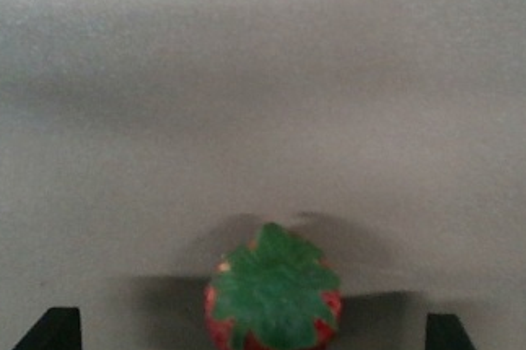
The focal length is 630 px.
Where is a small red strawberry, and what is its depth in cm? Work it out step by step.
Position in the image: (272, 293)
Edge pixels: (217, 347), (325, 263)
Size in the image = √((325 - 217)² + (347 - 263)²) = 137 px
True size ≈ 2.9 cm
Distance = focal length × true size / size in the image = 630 × 2.9 / 137 = 13.3 cm
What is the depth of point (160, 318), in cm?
16.4
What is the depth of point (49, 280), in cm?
16.4
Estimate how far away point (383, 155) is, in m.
0.15
